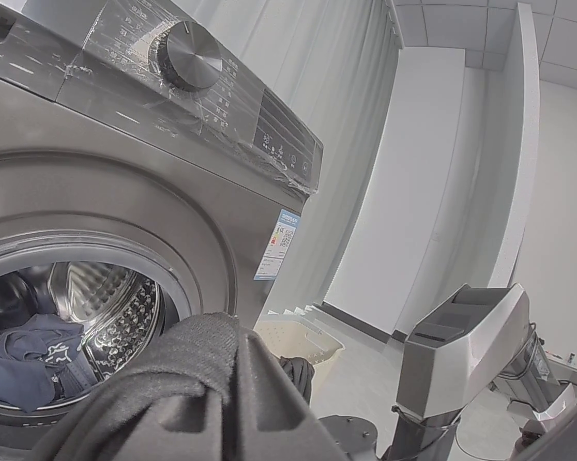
**Question:** Need depth of the point at x=285, y=189 from the camera.
Options: 0.086 metres | 0.378 metres | 0.181 metres
**Answer:** 0.378 metres

**Question:** What distance is the point at x=344, y=133 from the camera at?
Options: 2.686 metres | 1.844 metres
**Answer:** 1.844 metres

**Question:** So how far away from us is the point at x=166, y=2 in this picture?
Options: 0.276 metres | 0.155 metres
**Answer:** 0.155 metres

**Question:** The point at x=269, y=31 is less than 0.7 metres from camera, true?
Options: Yes | No
**Answer:** No

**Question:** Can you tell how far the point at x=24, y=161 is from the camera?
Options: 0.063 metres | 0.232 metres | 0.120 metres
**Answer:** 0.120 metres

